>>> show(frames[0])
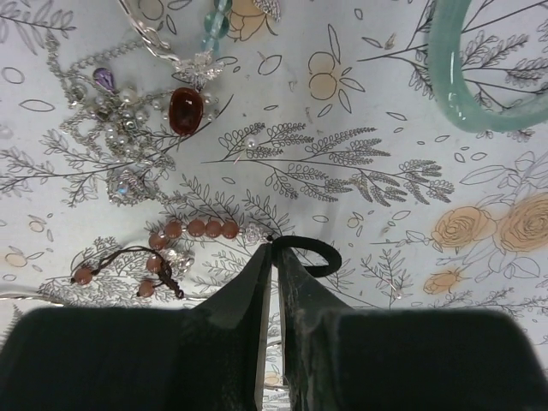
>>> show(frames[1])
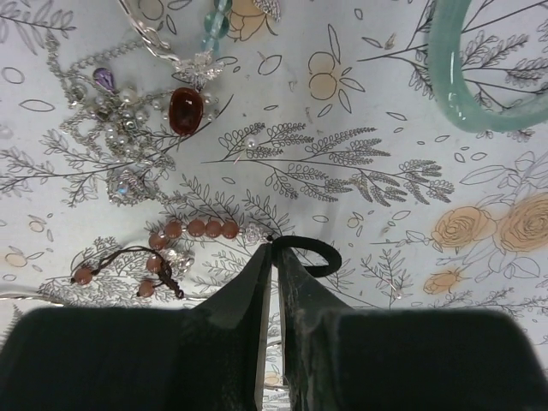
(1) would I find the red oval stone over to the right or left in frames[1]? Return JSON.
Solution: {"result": "left"}
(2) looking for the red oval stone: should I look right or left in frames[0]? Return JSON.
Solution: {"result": "left"}
